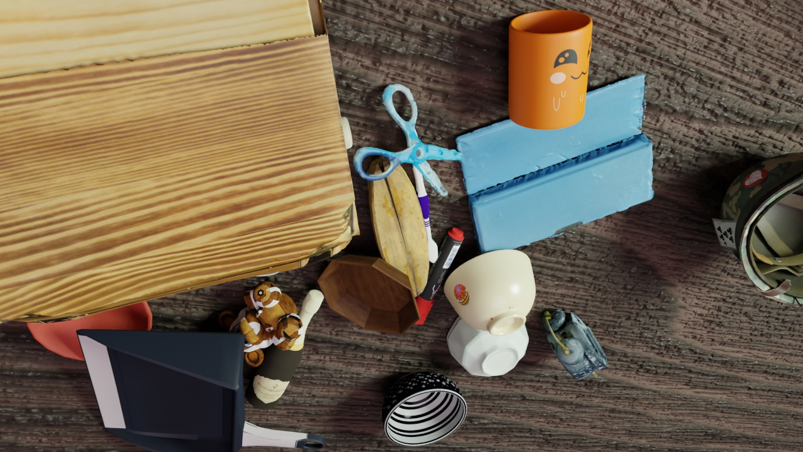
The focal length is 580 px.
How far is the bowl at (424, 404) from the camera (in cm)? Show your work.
Edges: (382, 408), (467, 408)
Real size parallel to the image plane ~ 12.2 cm
Size in the image = 467 - 382 = 85 px
Distance = focal length * real size / size in the image = 580 * 12.2 / 85 = 83.2 cm
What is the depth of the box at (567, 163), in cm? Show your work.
Edges: (469, 205), (652, 143)
Real size parallel to the image plane ~ 22.9 cm
Size in the image = sqrt((652 - 469)**2 + (205 - 143)**2) = 193 px
Distance = focal length * real size / size in the image = 580 * 22.9 / 193 = 68.8 cm
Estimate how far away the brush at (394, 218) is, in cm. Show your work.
Edges: (384, 157), (415, 295)
Real size parallel to the image plane ~ 16.4 cm
Size in the image = sqrt((415 - 384)**2 + (295 - 157)**2) = 141 px
Distance = focal length * real size / size in the image = 580 * 16.4 / 141 = 67.5 cm
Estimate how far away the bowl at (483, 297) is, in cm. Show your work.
Edges: (443, 292), (535, 292)
Real size parallel to the image plane ~ 11.5 cm
Size in the image = 535 - 443 = 92 px
Distance = focal length * real size / size in the image = 580 * 11.5 / 92 = 72.5 cm
